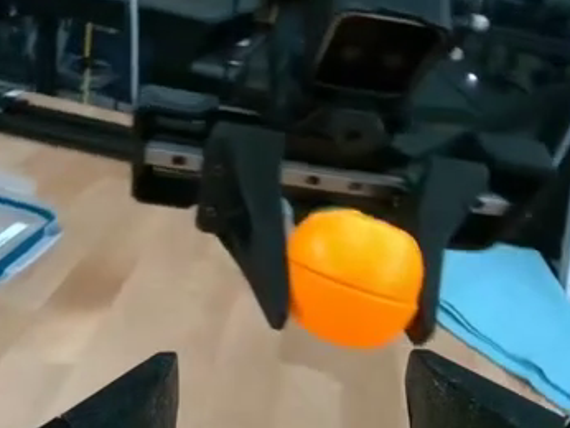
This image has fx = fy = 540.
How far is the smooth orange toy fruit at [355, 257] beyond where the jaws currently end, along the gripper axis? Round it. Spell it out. Eight centimetres
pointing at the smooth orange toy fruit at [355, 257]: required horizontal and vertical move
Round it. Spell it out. Right three centimetres; up zero centimetres
